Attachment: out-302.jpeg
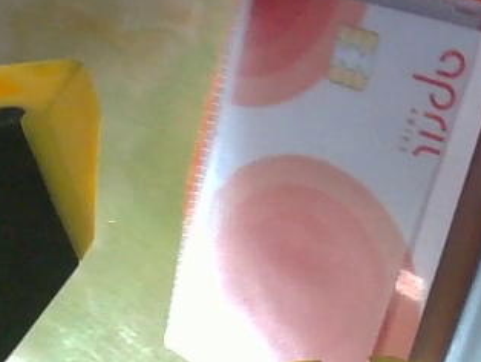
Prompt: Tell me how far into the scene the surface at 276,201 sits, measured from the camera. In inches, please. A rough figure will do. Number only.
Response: 5

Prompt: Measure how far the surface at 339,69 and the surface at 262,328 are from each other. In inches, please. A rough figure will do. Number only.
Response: 2

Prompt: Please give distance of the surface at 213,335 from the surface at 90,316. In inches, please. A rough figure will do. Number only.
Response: 2

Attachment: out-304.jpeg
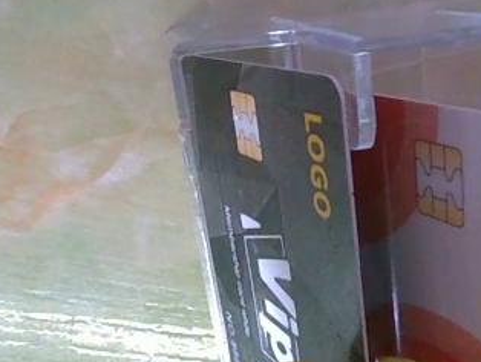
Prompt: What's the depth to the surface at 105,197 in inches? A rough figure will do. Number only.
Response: 5

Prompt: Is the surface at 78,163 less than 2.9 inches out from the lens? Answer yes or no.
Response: no

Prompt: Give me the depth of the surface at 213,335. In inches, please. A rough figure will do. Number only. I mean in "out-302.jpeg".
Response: 6

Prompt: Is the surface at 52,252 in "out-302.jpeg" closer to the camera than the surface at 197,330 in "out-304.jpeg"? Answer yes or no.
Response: yes

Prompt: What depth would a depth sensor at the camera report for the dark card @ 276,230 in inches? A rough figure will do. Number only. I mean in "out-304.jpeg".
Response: 4

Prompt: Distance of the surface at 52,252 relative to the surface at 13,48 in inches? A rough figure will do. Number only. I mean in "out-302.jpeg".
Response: 4

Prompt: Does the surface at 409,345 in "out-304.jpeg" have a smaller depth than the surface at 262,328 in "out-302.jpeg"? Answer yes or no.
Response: yes

